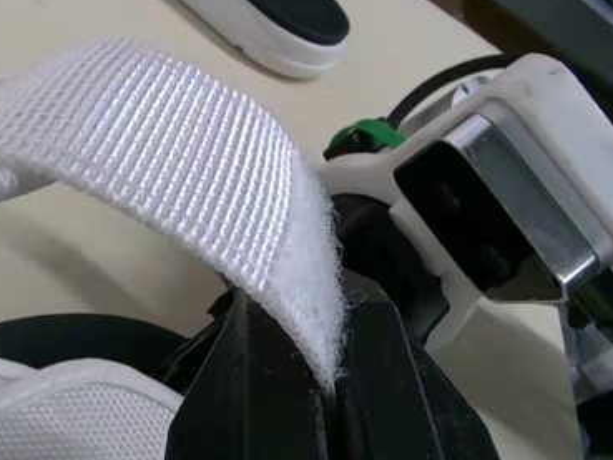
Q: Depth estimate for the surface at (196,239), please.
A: Roughly 6.0 centimeters from the viewpoint.
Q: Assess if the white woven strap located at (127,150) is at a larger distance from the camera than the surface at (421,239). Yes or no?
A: no
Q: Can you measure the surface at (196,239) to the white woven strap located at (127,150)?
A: That's roughly 1.1 centimeters.
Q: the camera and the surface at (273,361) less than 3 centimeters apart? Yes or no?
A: no
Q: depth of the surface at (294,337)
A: Roughly 6.6 centimeters.
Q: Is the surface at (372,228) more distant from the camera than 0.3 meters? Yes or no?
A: no
